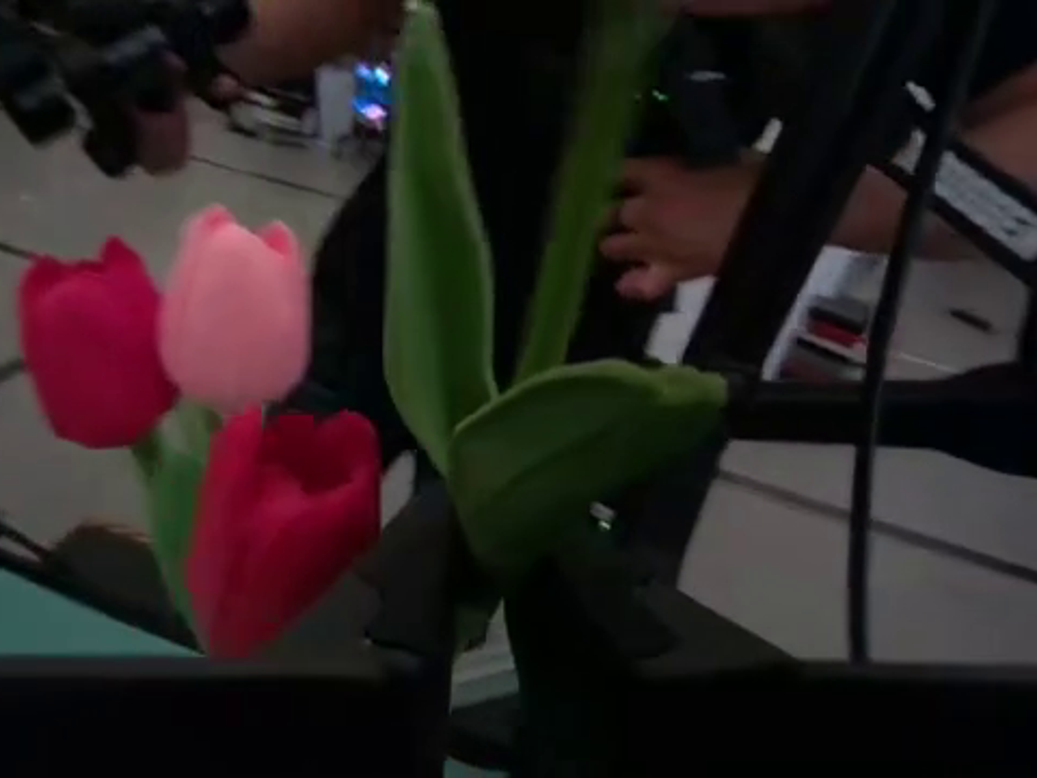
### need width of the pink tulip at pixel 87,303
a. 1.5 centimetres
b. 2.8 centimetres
b

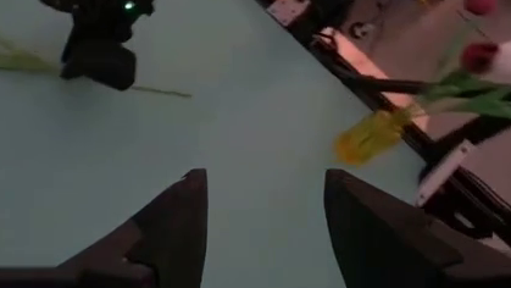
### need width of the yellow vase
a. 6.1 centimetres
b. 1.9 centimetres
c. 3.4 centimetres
a

